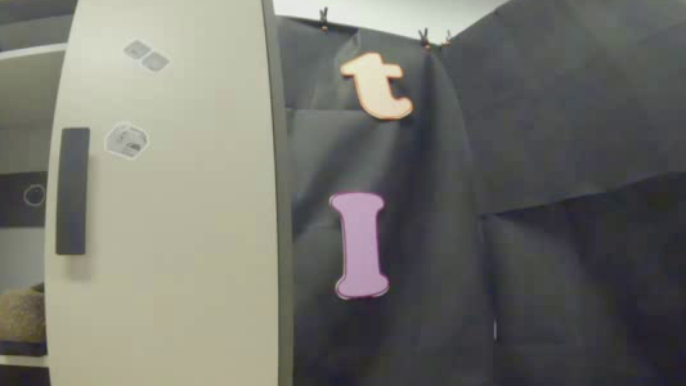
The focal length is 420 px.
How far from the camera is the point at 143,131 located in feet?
1.353

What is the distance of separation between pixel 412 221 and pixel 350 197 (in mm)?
204

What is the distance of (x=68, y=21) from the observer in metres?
0.558

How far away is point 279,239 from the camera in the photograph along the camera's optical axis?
0.456m

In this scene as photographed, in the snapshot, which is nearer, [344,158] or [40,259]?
[40,259]

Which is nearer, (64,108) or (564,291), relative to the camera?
(64,108)

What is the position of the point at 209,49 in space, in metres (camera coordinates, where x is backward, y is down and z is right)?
(-0.480, -0.214, -0.153)

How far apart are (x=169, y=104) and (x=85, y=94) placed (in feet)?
0.328

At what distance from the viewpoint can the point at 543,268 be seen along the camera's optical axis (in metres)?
1.021

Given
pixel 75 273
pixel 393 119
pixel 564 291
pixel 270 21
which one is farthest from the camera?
pixel 393 119

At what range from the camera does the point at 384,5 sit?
1445 mm

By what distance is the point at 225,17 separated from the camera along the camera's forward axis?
0.507 m

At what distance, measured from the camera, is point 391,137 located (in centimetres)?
116.9

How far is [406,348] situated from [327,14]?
1.225 meters

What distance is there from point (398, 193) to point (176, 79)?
78.5 centimetres

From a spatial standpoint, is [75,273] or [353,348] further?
[353,348]

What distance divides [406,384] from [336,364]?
0.229m

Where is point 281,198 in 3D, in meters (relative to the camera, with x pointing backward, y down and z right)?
(-0.470, 0.008, -0.071)

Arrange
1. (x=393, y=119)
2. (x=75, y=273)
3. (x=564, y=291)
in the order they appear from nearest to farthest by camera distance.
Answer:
(x=75, y=273), (x=564, y=291), (x=393, y=119)

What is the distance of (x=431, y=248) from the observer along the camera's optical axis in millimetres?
1134

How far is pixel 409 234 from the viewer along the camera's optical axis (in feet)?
3.730

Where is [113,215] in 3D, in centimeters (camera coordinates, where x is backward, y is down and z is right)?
(-37.4, 2.0, -23.2)

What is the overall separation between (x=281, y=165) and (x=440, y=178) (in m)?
0.805
